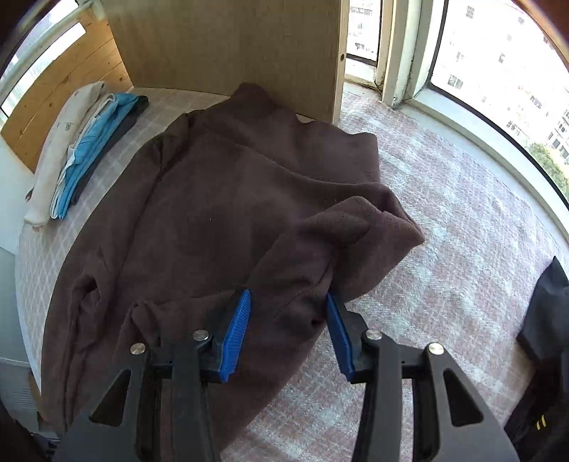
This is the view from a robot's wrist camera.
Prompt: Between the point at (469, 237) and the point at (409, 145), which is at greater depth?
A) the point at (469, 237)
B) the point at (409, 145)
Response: B

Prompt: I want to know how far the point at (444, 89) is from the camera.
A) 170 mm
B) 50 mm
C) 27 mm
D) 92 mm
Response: A

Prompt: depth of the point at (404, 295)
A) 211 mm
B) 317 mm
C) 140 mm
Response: C

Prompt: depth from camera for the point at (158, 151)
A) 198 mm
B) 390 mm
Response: A

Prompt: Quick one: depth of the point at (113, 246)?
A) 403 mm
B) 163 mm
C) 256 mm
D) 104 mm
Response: B

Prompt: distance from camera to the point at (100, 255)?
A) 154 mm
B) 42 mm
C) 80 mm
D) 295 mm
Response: A

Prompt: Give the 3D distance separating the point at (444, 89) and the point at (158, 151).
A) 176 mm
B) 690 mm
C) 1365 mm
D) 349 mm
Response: D

